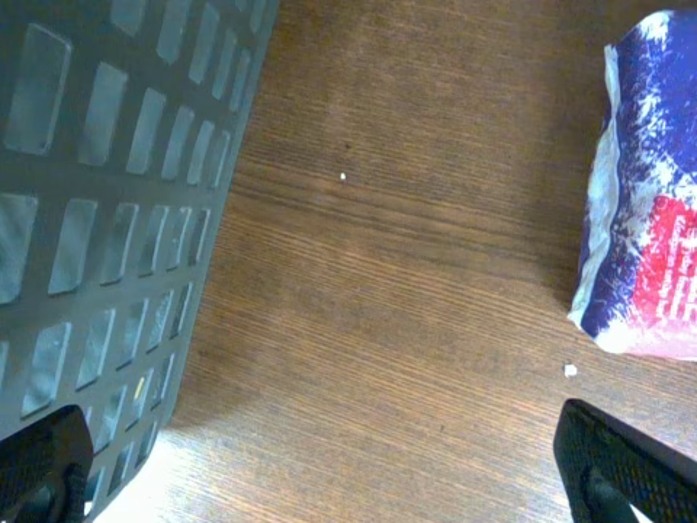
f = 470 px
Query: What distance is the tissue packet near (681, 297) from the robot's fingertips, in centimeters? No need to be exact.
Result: 15 centimeters.
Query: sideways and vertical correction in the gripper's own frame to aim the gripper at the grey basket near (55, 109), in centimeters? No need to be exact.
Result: Left: 6 centimeters, then up: 6 centimeters.
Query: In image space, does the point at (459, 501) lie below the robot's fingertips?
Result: Yes.
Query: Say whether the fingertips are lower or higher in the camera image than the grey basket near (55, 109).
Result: Lower.
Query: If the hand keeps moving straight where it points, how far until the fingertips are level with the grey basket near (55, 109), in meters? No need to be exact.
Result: 0.05 meters.
